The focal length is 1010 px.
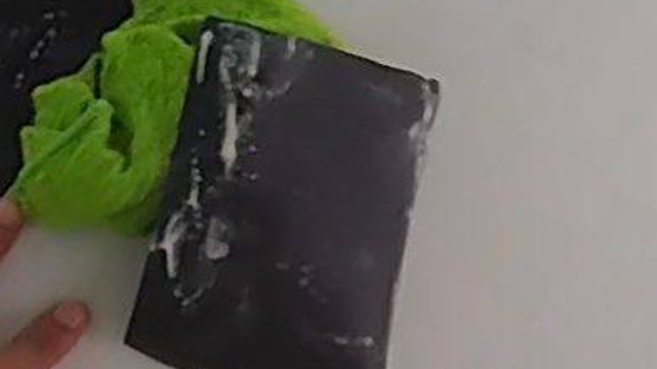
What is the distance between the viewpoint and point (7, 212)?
1.254 ft

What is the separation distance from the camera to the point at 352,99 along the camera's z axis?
0.382 m

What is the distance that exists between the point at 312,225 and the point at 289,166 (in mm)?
24

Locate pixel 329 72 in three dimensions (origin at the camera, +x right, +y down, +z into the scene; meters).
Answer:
(0.000, -0.042, 0.376)

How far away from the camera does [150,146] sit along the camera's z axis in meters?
0.360

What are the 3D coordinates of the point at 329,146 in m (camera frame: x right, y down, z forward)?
(0.000, -0.014, 0.377)

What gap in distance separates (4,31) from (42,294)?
12.5 cm

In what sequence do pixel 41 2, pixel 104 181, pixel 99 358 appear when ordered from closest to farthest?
pixel 104 181
pixel 99 358
pixel 41 2

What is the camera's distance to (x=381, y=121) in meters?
0.389

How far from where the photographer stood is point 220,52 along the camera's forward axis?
359 millimetres

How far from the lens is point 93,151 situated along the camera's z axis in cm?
35.7

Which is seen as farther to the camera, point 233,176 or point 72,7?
point 72,7

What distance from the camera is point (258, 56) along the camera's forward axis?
360 millimetres

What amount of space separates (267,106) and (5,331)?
0.129 m

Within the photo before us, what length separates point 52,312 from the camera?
387 millimetres

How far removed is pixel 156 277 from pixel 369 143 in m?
0.094

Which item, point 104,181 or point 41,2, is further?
point 41,2

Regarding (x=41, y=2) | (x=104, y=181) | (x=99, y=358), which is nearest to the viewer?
(x=104, y=181)

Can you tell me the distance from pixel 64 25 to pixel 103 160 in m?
0.115

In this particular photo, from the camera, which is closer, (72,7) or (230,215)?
(230,215)

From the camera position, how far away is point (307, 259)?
379 millimetres

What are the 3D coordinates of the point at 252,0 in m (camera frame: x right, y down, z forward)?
(-0.030, -0.072, 0.397)

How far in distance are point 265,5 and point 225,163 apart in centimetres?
7.1
